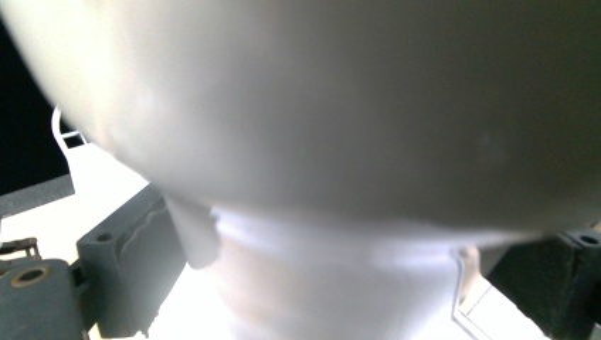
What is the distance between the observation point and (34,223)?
461 mm

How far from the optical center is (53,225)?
1.505 feet

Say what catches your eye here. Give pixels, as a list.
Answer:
- tumbler [340,142]
